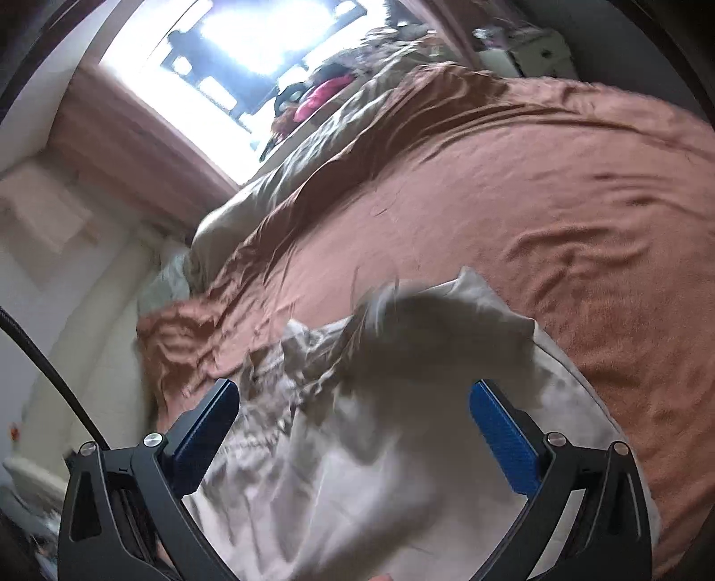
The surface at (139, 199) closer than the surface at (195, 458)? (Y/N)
N
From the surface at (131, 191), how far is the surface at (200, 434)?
1.94 metres
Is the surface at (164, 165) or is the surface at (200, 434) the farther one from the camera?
the surface at (164, 165)
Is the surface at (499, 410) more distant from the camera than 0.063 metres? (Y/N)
Y
